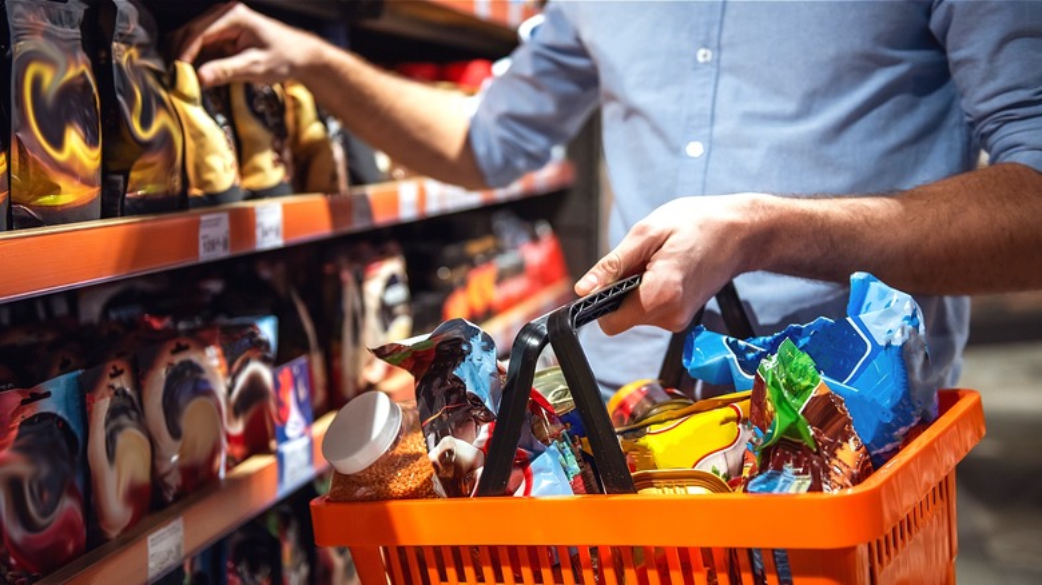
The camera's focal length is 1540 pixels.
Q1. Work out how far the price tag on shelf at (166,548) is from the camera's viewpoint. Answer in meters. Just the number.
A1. 1.472

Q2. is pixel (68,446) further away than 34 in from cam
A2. yep

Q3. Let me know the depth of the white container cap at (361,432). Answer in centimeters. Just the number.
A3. 118.8

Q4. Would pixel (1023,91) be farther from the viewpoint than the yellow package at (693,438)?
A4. yep

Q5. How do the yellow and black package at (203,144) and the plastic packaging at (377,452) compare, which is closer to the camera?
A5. plastic packaging

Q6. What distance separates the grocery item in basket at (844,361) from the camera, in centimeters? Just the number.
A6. 121.0

